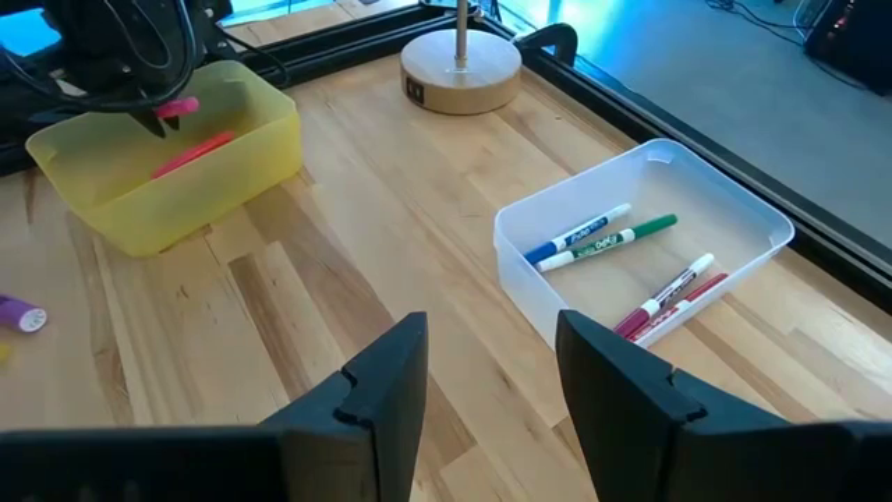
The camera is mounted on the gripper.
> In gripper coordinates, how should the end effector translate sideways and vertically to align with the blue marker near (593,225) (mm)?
105 to the right; 58 down
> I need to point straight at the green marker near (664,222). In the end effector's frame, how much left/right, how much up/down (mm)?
167 to the right; 56 down
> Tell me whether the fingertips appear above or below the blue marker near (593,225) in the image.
Below.
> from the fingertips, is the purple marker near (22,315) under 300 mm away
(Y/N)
N.
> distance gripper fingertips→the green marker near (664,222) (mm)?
325
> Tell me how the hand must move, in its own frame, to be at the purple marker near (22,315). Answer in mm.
319 to the left; 99 down; 184 forward
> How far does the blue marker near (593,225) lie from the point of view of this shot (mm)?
380
